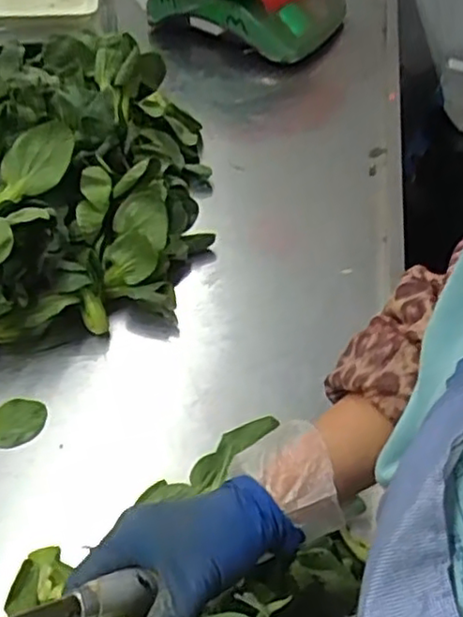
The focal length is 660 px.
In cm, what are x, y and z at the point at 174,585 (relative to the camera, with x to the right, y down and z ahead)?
(-2.9, 13.9, 32.3)

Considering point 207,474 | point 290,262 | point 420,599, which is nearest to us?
point 420,599

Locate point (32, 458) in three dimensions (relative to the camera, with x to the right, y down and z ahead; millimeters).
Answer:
(-180, 136, 589)

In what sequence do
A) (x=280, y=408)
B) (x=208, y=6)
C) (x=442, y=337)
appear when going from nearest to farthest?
(x=442, y=337), (x=280, y=408), (x=208, y=6)

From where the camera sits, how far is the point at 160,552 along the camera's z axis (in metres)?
0.33

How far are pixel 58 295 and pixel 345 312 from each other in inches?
11.84

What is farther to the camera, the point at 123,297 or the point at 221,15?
the point at 221,15

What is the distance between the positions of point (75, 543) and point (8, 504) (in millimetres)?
73

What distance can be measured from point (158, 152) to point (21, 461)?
1.409 ft

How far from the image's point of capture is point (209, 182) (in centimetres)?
87.3

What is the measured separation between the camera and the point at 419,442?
328mm

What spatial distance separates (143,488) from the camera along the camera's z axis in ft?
1.84

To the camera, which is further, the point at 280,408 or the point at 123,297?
the point at 123,297

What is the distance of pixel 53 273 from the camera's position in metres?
0.67

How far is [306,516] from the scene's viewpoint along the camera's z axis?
370 mm

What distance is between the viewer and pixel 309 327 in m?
0.71

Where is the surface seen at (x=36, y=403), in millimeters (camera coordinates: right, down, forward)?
(-186, 91, 625)

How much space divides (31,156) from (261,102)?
49.1cm

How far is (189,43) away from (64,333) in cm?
61.1

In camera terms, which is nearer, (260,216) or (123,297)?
(123,297)

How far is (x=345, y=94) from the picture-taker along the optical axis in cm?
110.5

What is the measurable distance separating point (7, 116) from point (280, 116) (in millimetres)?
465

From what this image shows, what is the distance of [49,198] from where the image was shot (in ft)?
2.29
